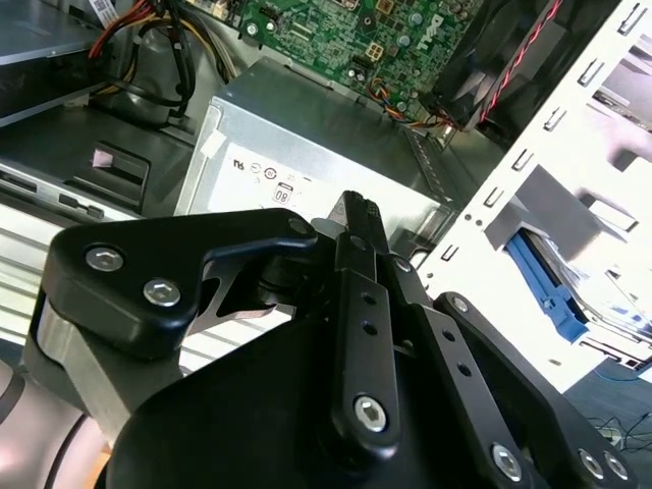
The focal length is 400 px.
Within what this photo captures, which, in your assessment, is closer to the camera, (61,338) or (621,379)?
(61,338)

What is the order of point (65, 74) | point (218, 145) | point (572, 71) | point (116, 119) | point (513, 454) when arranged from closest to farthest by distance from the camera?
1. point (513, 454)
2. point (572, 71)
3. point (218, 145)
4. point (65, 74)
5. point (116, 119)

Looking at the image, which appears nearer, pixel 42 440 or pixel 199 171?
pixel 199 171

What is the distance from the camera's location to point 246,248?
0.320 feet

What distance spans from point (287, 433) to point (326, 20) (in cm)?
30.6

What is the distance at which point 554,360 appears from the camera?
1.653ft

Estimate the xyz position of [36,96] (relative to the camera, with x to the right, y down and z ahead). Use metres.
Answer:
(-0.181, -0.091, 0.249)

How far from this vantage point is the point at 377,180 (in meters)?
0.215

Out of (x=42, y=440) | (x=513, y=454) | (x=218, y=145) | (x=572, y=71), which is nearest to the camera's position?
(x=513, y=454)

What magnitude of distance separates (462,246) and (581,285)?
0.505ft

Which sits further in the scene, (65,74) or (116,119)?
(116,119)

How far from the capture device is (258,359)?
7.3cm

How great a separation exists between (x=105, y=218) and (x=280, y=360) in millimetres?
190

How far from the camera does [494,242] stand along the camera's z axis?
0.375 meters

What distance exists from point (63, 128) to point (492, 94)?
0.284 m

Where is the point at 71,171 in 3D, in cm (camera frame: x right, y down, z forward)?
(-15.0, -4.2, 23.6)

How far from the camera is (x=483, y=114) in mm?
191

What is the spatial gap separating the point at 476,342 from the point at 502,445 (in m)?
0.039

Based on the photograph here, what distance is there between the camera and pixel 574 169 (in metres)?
0.364

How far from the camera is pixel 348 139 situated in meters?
0.241

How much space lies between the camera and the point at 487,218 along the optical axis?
20.7 centimetres

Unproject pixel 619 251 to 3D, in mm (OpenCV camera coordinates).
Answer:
(183, 6, 247)

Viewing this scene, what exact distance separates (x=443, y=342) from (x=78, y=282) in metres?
0.071
